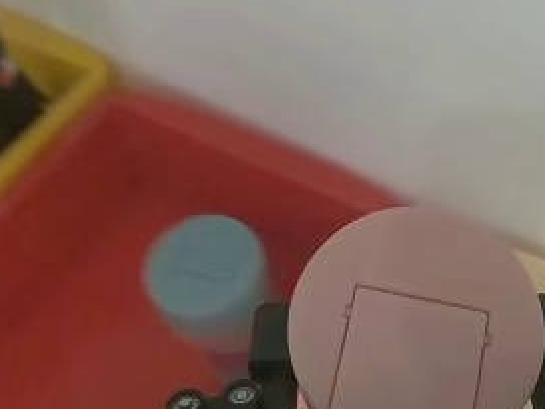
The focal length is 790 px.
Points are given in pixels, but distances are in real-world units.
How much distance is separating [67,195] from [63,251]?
1.27 inches

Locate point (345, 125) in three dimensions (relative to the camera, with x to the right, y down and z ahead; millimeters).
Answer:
(34, -36, 357)

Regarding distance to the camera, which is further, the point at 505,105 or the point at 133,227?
the point at 133,227

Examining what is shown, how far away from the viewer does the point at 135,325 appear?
0.415m

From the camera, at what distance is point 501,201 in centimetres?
32.7

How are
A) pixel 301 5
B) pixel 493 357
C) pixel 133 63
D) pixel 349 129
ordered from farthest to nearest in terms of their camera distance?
pixel 133 63, pixel 349 129, pixel 301 5, pixel 493 357

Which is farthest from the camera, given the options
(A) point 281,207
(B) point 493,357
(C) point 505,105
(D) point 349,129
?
(A) point 281,207

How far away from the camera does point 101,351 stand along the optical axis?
0.410m

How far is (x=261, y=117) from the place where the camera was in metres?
0.394

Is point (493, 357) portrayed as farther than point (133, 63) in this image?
No

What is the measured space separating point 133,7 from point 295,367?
28.2 centimetres

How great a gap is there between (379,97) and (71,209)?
0.594 feet

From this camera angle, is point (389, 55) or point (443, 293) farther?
point (389, 55)

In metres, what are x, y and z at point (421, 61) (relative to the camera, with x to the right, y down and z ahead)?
(0.058, -0.055, 0.298)

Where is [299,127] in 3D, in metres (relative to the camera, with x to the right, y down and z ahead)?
(0.014, -0.037, 0.379)

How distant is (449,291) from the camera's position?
15.2 cm

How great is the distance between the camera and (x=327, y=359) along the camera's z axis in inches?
5.97

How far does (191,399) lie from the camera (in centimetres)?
15.2

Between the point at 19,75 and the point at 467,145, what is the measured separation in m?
0.233

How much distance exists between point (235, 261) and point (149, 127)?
0.114 metres

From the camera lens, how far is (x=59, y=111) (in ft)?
1.378

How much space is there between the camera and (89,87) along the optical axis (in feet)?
1.399

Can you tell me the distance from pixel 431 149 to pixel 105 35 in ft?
0.642
